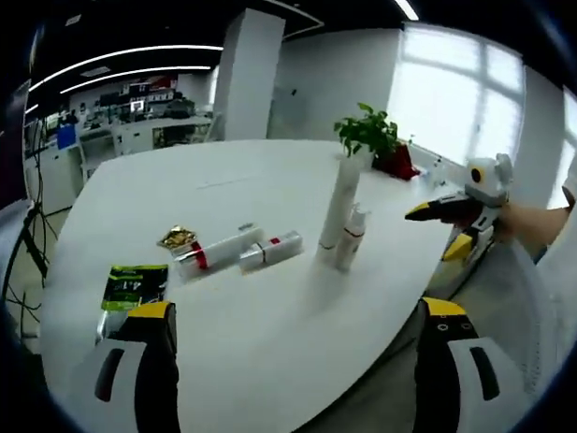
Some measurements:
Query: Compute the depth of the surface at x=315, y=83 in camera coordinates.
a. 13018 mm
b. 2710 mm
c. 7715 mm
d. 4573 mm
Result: b. 2710 mm
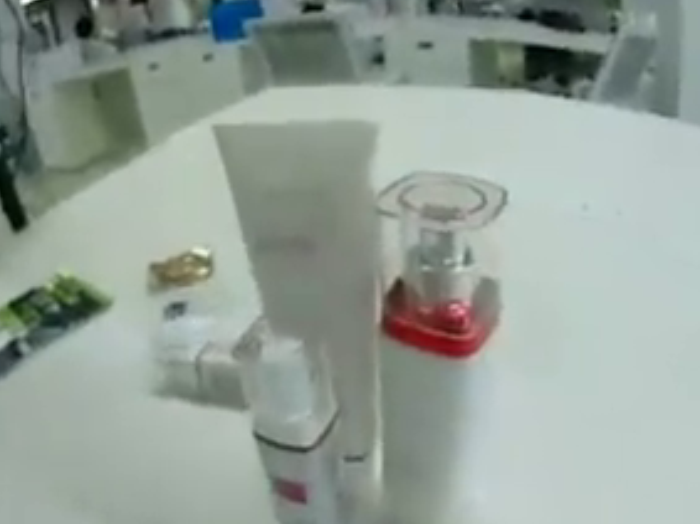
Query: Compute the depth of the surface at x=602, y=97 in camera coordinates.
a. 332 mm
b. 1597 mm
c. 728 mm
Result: b. 1597 mm
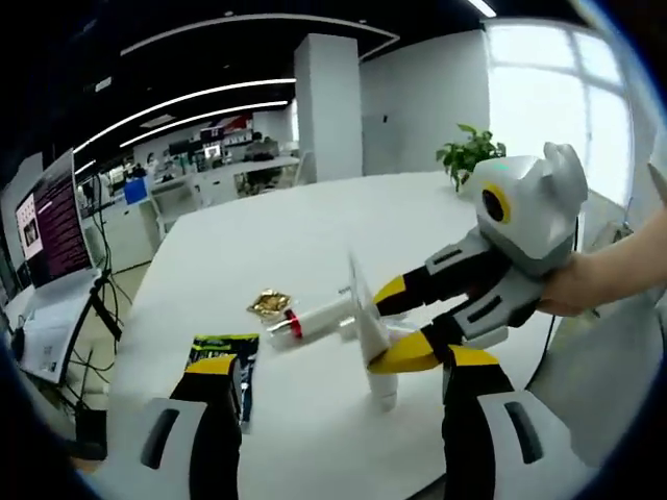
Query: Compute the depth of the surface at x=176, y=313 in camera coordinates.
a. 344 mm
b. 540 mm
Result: a. 344 mm
